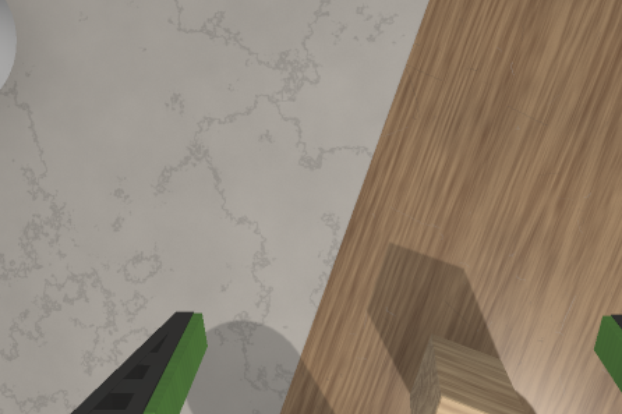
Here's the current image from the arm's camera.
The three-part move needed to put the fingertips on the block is 38 millimeters to the right, 92 millimeters down and 63 millimeters forward.
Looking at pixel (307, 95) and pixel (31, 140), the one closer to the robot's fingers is pixel (307, 95).
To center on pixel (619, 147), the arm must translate right.
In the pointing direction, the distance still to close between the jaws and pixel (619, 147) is 133 millimeters.
